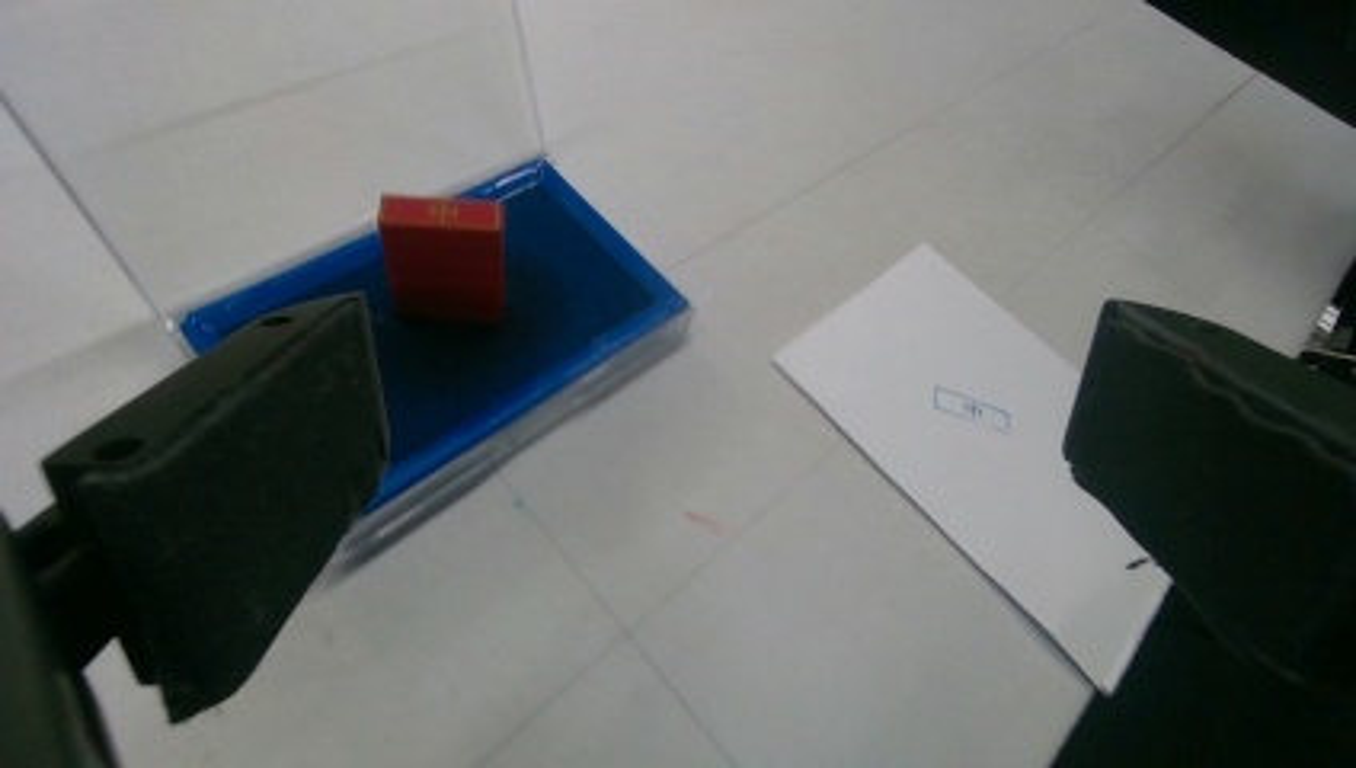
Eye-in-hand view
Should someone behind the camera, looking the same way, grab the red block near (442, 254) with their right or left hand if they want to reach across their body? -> right
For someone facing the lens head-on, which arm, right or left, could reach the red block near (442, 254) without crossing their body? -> right
